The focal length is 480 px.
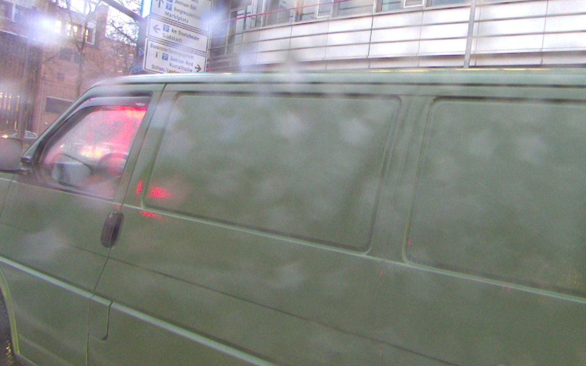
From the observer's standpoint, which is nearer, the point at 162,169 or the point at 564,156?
the point at 564,156

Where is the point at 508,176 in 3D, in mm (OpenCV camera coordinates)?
(635, -18, 1348)

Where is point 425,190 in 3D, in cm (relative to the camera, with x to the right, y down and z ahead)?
(37, 2, 130)

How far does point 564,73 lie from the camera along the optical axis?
4.38 ft

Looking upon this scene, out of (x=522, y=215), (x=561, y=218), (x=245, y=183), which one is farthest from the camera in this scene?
(x=245, y=183)

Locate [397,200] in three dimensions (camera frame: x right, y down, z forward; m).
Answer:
(0.34, 0.06, 1.51)

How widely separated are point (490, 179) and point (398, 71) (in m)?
0.60

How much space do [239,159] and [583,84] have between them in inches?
45.7

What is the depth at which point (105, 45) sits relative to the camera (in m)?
15.6

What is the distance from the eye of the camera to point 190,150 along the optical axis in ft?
6.80

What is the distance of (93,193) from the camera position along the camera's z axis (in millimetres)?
2720

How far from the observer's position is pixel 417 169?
4.46ft

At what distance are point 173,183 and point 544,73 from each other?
1471 mm

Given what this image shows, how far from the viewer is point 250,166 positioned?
5.62 ft

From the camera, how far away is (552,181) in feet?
4.18

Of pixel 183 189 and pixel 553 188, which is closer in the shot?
pixel 553 188

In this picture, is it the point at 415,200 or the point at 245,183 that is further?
the point at 245,183

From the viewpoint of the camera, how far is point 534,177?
4.18 feet

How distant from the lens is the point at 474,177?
125 cm

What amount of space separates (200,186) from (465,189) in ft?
3.70

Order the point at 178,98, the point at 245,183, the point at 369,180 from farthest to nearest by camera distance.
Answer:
the point at 178,98 > the point at 245,183 > the point at 369,180

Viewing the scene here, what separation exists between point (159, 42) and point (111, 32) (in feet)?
4.68

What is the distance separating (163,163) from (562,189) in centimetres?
158
